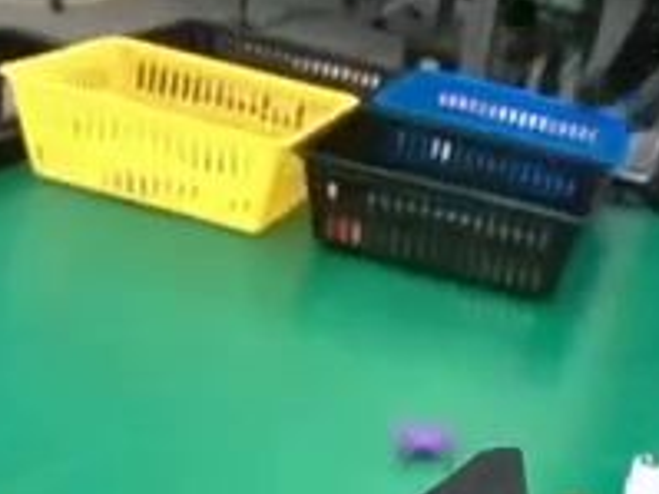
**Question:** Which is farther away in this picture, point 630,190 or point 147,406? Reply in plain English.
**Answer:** Looks like point 630,190.

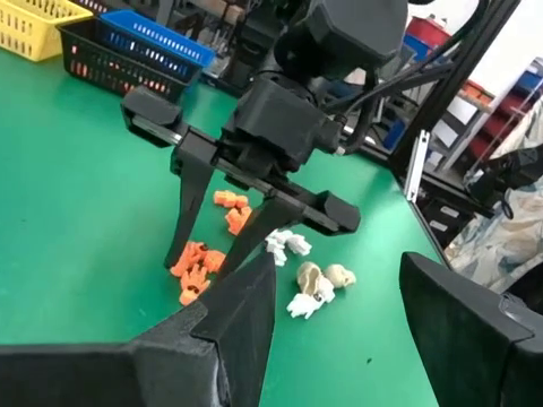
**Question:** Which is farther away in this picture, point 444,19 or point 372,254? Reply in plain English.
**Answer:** Looks like point 444,19.

